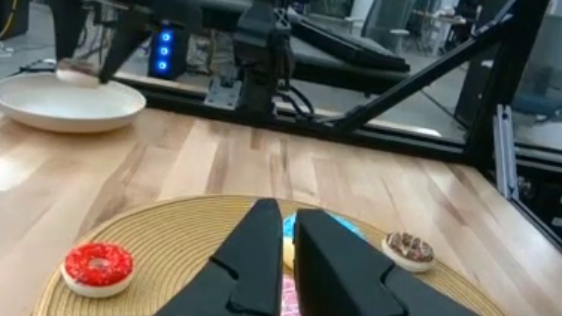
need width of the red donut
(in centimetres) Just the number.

4.6

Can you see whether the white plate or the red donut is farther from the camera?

white plate

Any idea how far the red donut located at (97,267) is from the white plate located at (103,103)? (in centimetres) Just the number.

36.2

